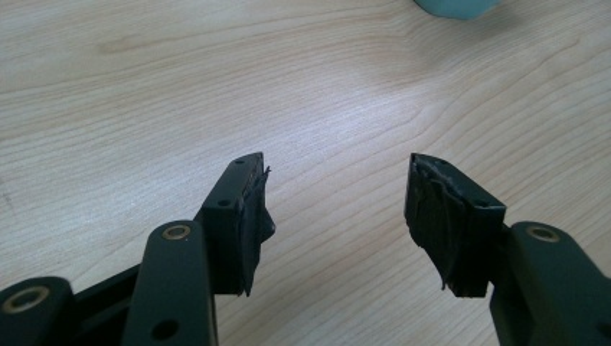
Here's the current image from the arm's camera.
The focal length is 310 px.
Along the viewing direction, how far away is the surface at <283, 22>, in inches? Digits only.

7.0

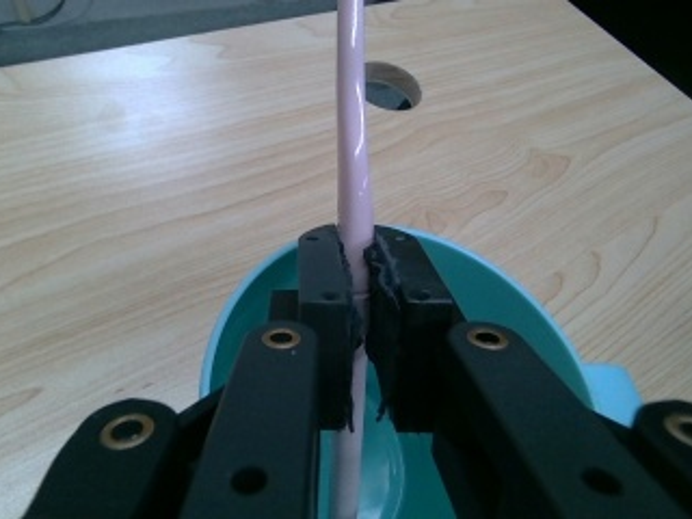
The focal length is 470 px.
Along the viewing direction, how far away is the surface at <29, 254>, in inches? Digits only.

7.6

